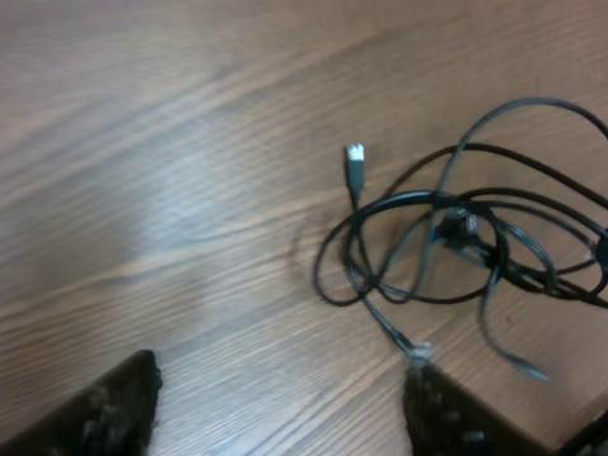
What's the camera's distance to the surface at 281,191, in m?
Somewhere near 0.347 m.
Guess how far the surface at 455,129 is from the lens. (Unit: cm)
I'd say 42.0 cm.
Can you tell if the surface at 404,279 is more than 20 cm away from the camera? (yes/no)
Yes.
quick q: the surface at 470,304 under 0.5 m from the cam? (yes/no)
Yes.
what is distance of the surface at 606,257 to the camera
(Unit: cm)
It's about 21.6 cm away.
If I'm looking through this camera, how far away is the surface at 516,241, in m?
Roughly 0.451 m from the viewpoint.
